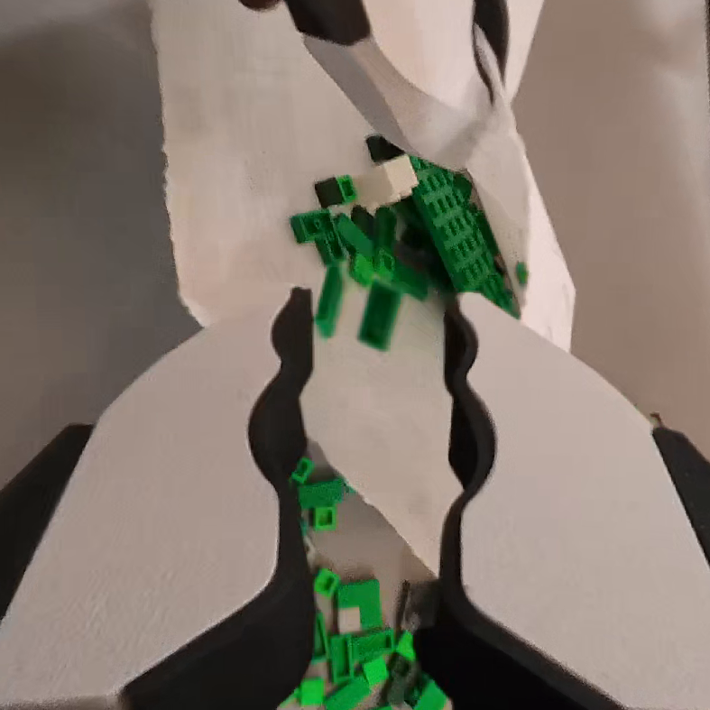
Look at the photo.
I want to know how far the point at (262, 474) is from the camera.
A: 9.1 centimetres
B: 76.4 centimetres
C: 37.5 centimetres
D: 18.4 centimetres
A
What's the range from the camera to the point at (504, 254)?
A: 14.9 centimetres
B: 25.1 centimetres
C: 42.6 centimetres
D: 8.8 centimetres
A
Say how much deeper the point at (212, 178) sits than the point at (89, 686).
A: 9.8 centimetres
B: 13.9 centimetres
A
